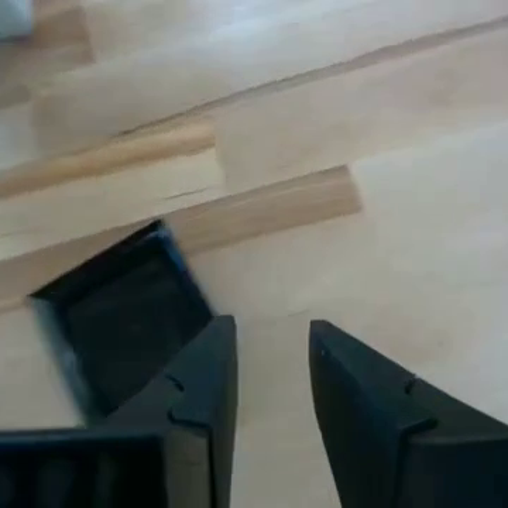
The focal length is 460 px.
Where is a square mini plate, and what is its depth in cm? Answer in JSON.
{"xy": [123, 309], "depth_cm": 18.1}
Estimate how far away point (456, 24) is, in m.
0.207
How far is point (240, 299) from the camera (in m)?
0.188
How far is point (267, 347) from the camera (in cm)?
18.2
